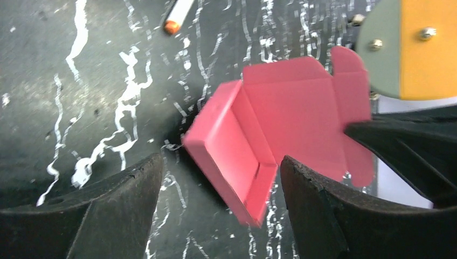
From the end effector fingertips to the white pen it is 144 millimeters.
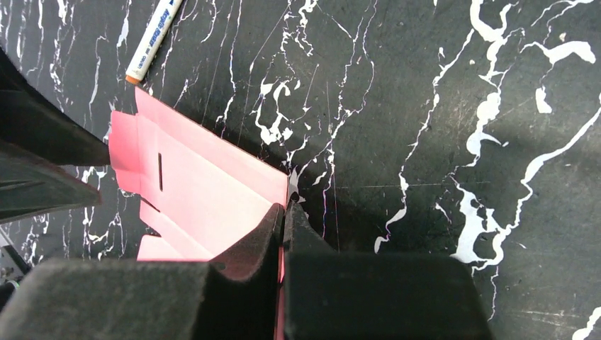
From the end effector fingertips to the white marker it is 198 millimeters.
